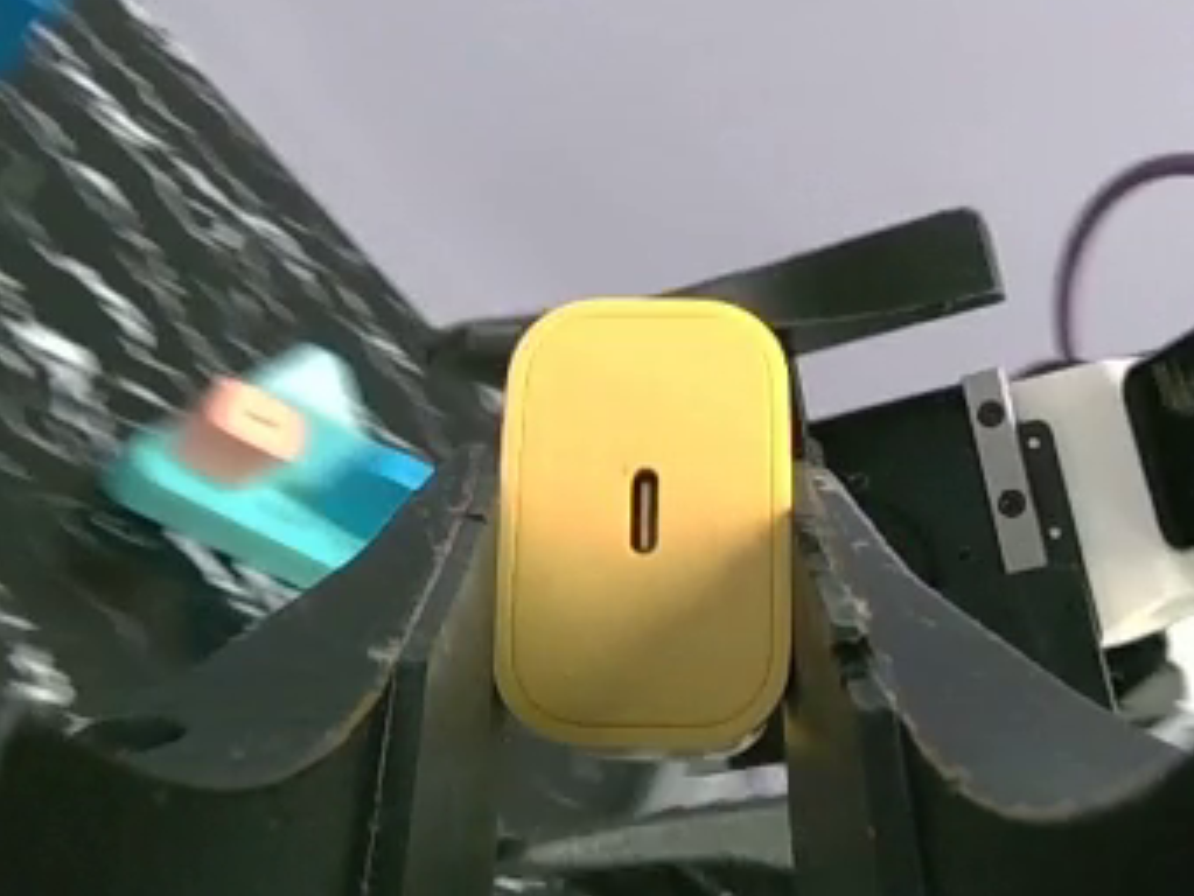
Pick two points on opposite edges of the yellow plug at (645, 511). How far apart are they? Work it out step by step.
True span ≈ 4.2 cm
Edges: (640, 749), (651, 302)
Apparent span = √((651 − 640)² + (749 − 302)²) = 447 px
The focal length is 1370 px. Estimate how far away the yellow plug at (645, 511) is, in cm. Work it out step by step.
Depth = focal length × true span ÷ apparent span = 1370 × 4.2 ÷ 447 = 12.9 cm
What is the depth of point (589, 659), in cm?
12.4
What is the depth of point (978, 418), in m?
0.30
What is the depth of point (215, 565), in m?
0.65
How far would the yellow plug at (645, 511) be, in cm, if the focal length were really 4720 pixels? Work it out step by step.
Depth = focal length × true span ÷ apparent span = 4720 × 4.2 ÷ 447 = 44.3 cm
